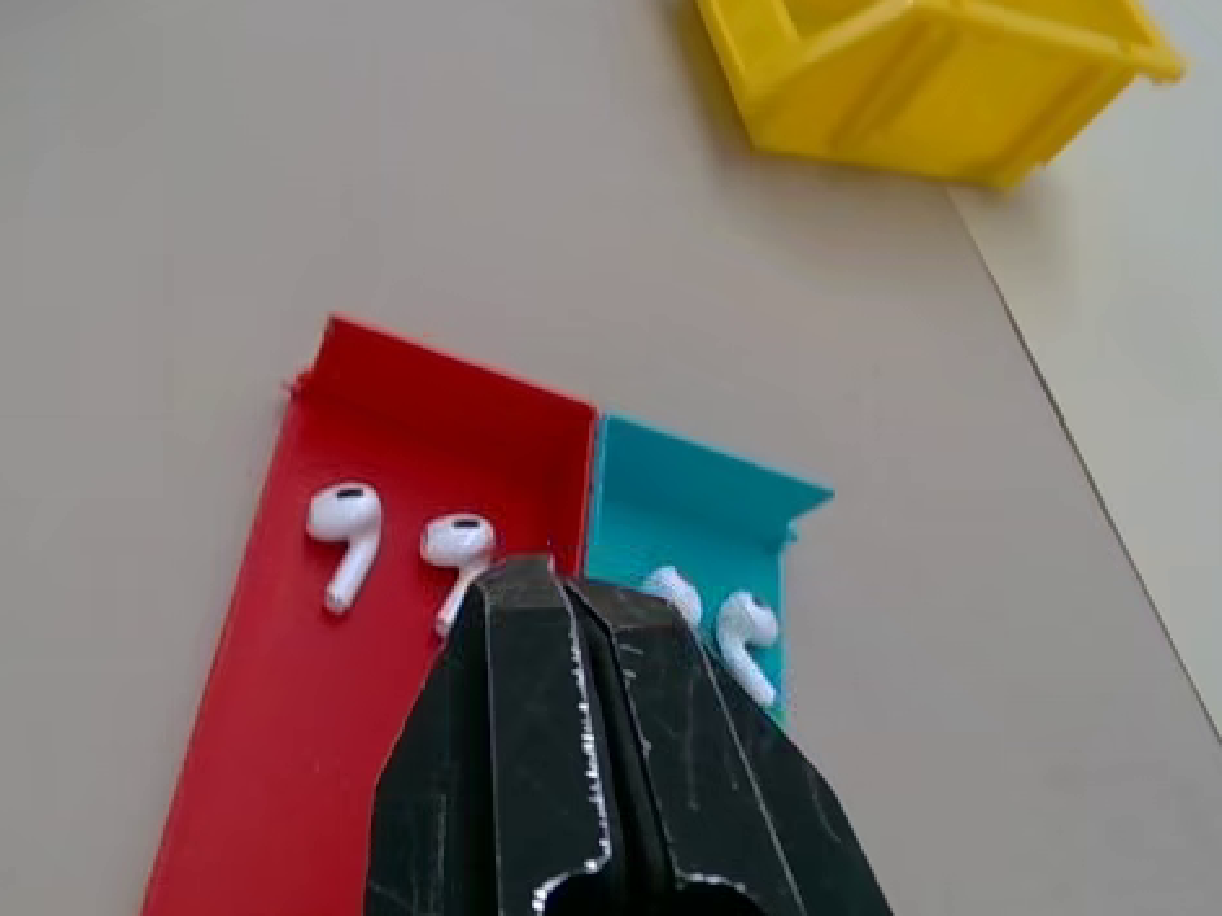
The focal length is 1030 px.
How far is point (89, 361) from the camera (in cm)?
25.3
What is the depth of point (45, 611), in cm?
21.9
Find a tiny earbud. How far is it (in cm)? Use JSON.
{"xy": [745, 624], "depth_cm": 26.6}
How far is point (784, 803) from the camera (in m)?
0.064
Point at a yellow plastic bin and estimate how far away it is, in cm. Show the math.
Location: (935, 50)
Edges: (719, 54), (1176, 54)
Size in pixels = 1176 - 719 = 457 px
Real size ~ 17.0 cm
Depth = focal length * real size / size in pixels = 1030 * 17.0 / 457 = 38.3 cm
